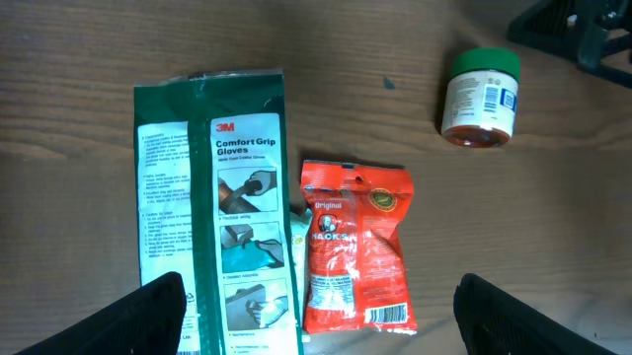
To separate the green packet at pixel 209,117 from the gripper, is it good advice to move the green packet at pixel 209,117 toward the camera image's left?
yes
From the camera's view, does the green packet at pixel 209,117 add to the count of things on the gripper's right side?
no
